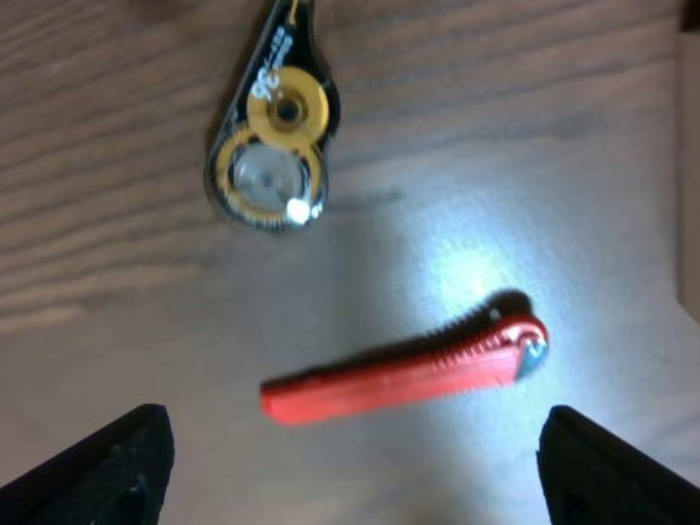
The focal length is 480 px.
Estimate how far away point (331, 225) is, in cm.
20.6
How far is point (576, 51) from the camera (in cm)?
17.5
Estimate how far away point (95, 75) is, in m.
0.17
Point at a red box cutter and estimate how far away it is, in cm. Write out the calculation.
Location: (492, 359)
Edges: (271, 417), (548, 339)
Size in pixels = sqrt((548 - 271)^2 + (417 - 339)^2) = 288 px
Actual size: about 14.6 cm
Depth = focal length * actual size / size in pixels = 480 * 14.6 / 288 = 24.3 cm
